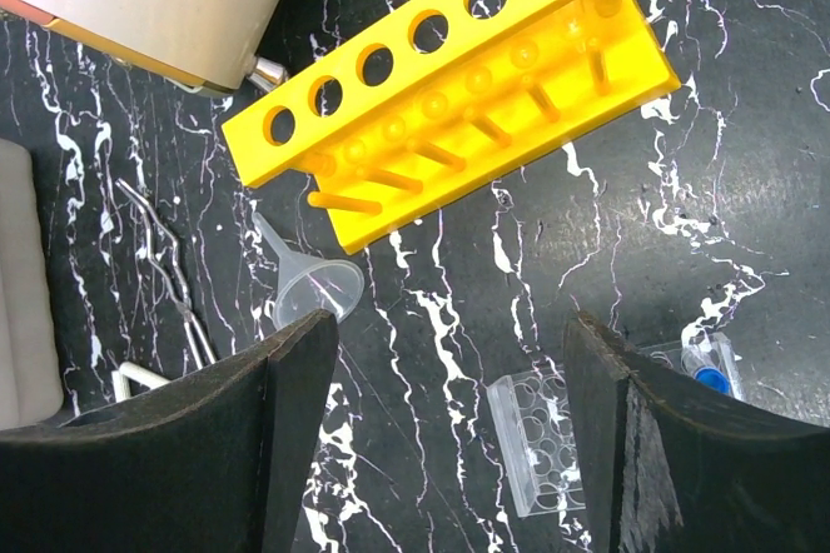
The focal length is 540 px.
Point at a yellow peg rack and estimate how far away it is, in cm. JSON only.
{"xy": [435, 124], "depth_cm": 34.2}
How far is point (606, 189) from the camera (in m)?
0.323
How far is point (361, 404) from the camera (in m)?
0.377
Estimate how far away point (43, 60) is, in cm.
48.1
